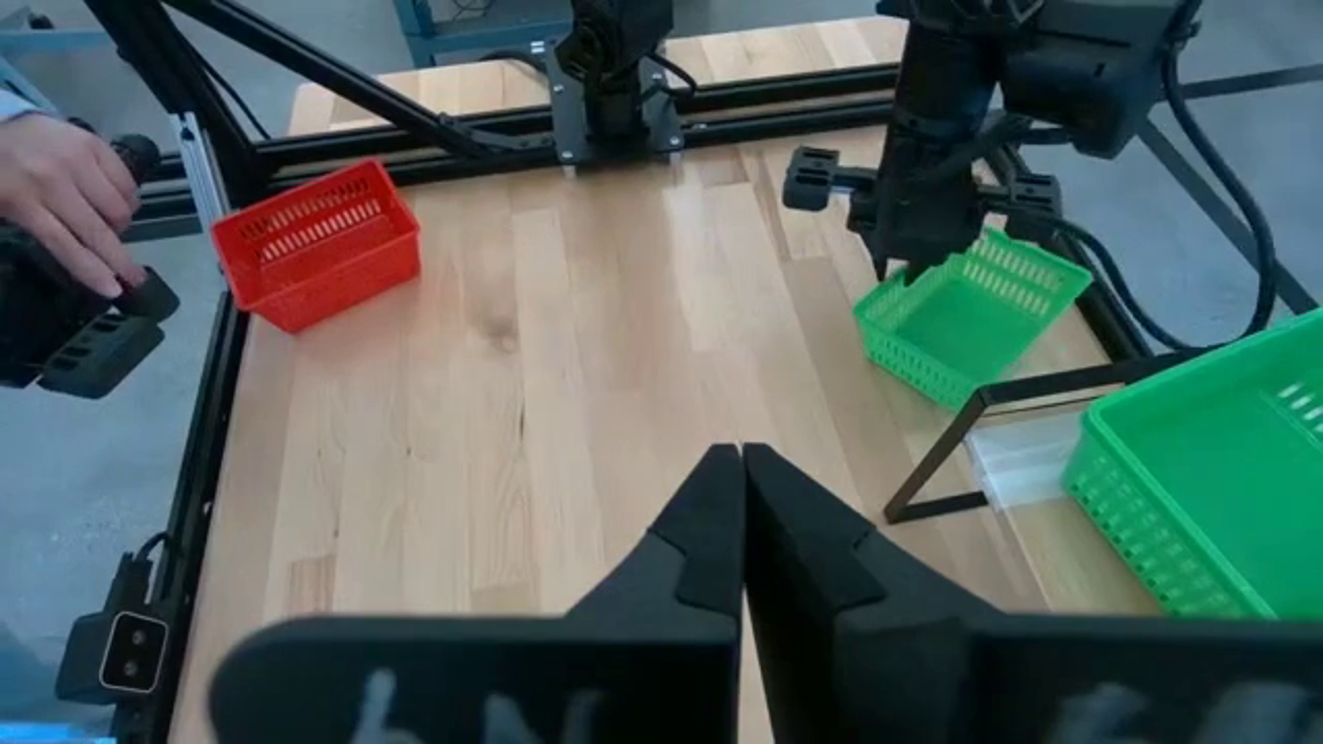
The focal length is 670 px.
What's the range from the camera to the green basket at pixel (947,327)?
~56.6 cm

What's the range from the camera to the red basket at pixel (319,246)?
~62.0 cm

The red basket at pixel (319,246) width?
~15.9 cm

